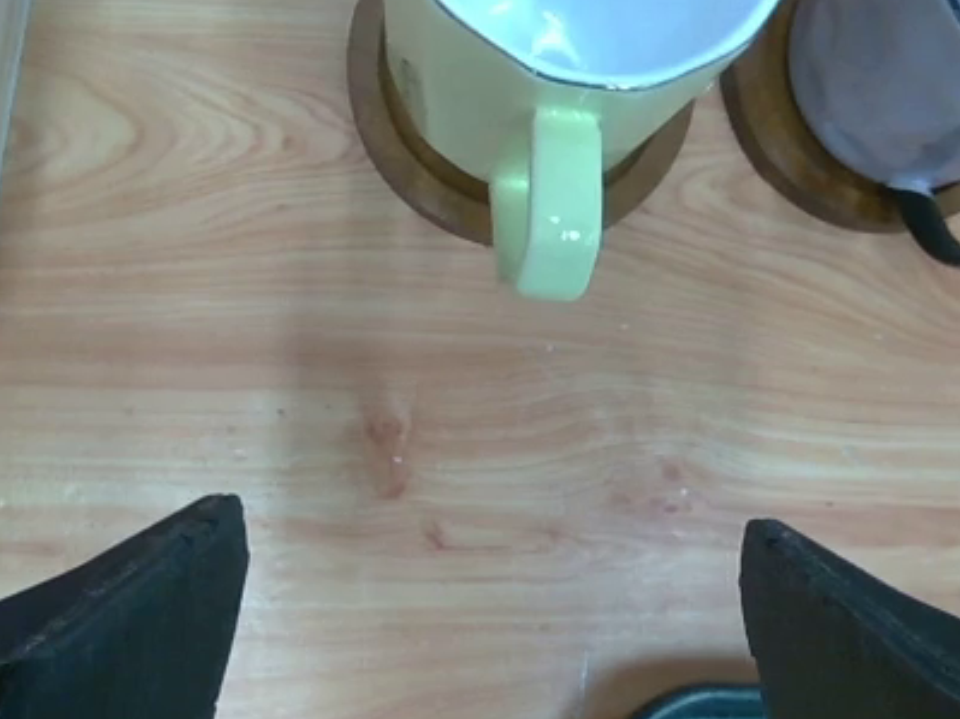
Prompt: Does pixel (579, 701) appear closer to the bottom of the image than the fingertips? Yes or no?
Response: Yes.

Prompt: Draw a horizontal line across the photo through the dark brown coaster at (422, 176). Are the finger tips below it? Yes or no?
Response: Yes.

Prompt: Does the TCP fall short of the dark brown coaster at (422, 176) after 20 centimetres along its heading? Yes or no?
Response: No

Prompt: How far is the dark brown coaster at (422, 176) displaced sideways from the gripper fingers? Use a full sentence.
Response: I need to move sideways to line up with the dark brown coaster at (422, 176), and the move is 0.024 metres left.

